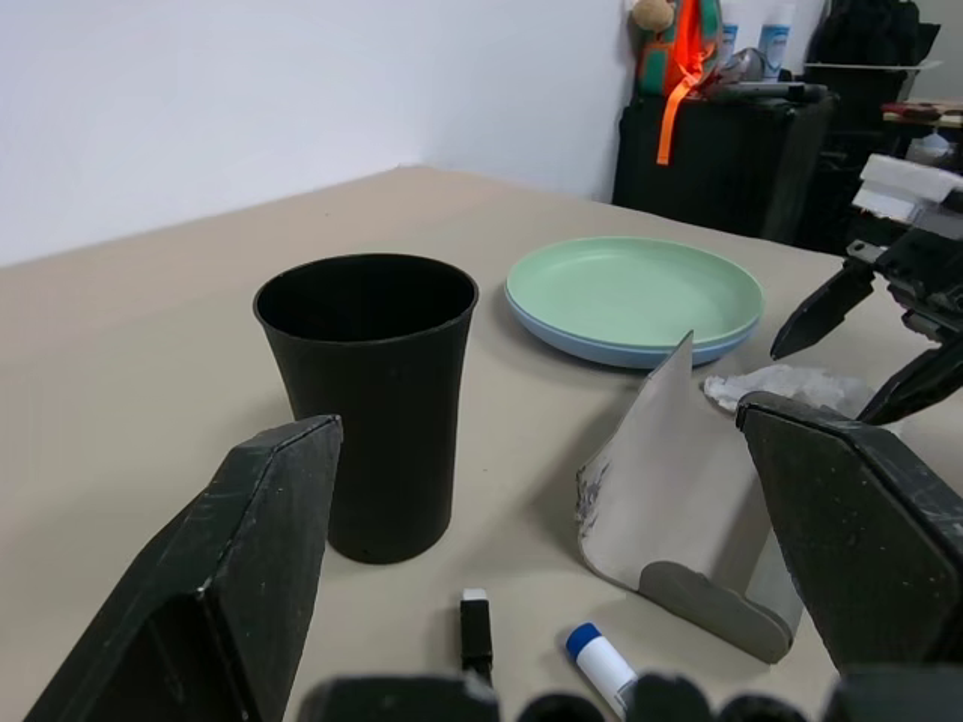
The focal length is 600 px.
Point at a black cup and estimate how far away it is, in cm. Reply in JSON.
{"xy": [393, 349], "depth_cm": 19.5}
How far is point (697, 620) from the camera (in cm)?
23.3
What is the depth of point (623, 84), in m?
1.31
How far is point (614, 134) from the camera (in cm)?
136.1
